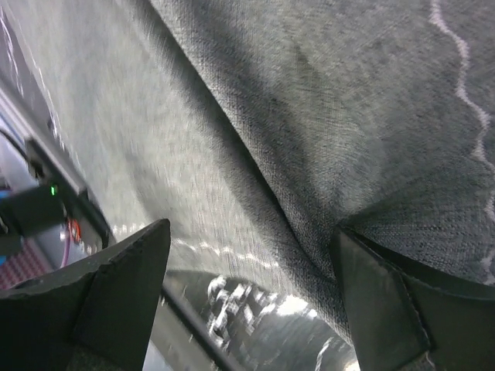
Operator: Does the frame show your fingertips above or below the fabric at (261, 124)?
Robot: below
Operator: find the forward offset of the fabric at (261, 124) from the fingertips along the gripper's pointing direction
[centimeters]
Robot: 3.5
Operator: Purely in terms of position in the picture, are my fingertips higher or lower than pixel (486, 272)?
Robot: higher
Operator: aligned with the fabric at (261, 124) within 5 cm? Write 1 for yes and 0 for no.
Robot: 1
